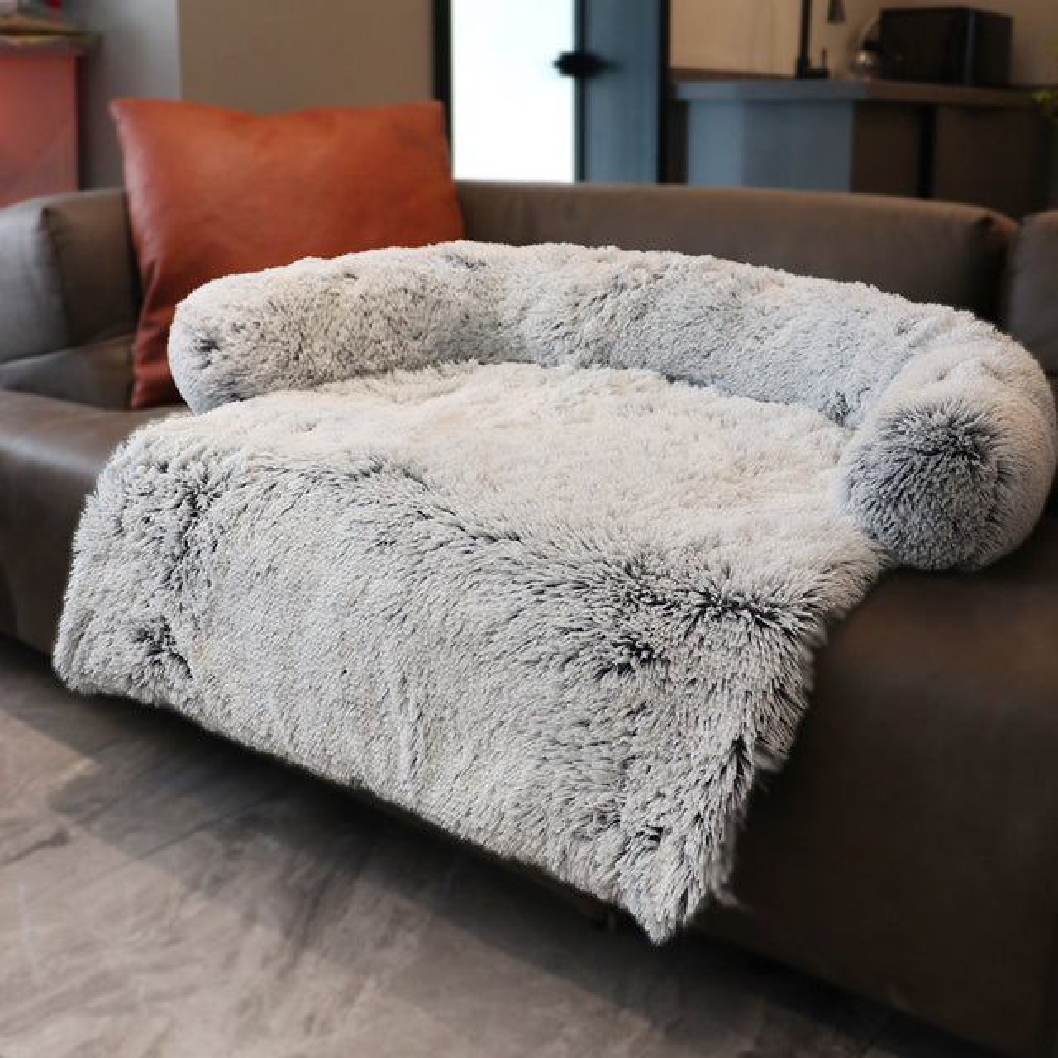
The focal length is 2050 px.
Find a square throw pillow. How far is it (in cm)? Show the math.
Pixel: (270, 199)
Edges: (134, 238), (445, 146)
Size in the image = √((445 − 134)² + (238 − 146)²) = 324 px
Real size ≈ 42.2 cm
Distance = focal length × real size / size in the image = 2050 × 42.2 / 324 = 267.0 cm
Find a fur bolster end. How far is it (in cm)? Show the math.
Pixel: (954, 460)
Edges: (886, 548), (1032, 361)
Size in the image = √((1032 − 886)² + (548 − 361)²) = 237 px
Real size ≈ 21.8 cm
Distance = focal length × real size / size in the image = 2050 × 21.8 / 237 = 188.6 cm
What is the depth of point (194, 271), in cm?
262.7
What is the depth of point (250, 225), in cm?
264.5
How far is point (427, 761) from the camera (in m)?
1.969
